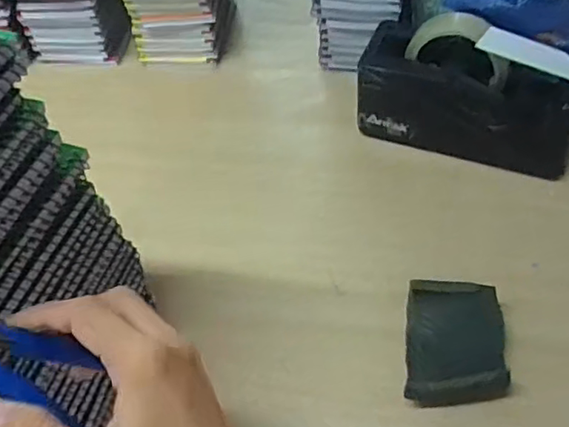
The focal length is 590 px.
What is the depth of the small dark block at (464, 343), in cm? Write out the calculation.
Edges: (455, 281), (455, 404)
Actual size ≈ 9.2 cm
Apparent size = 404 - 281 = 123 px
Distance from the camera = focal length * actual size / apparent size = 590 * 9.2 / 123 = 44.1 cm
